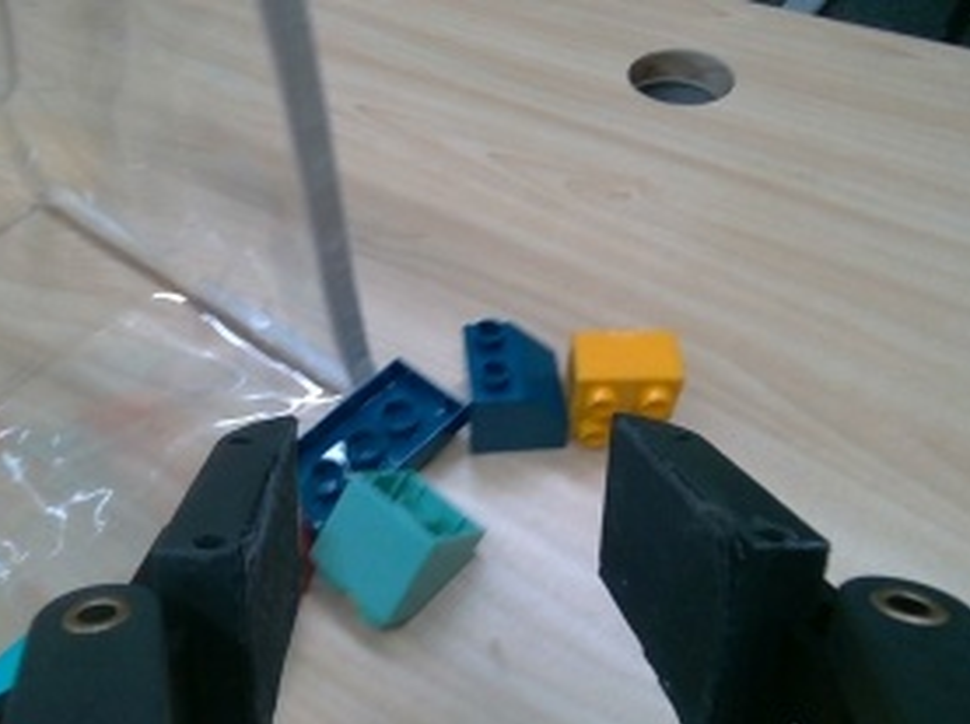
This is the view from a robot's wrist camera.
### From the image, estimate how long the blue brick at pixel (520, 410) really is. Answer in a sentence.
The real-world length of the blue brick at pixel (520, 410) comes to approximately 4.0 cm.

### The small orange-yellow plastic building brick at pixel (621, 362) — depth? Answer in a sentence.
In this image, the depth of the small orange-yellow plastic building brick at pixel (621, 362) is roughly 22.5 cm.

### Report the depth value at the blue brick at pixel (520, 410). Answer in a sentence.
Along the camera's viewing axis, the blue brick at pixel (520, 410) is 23.0 cm out.

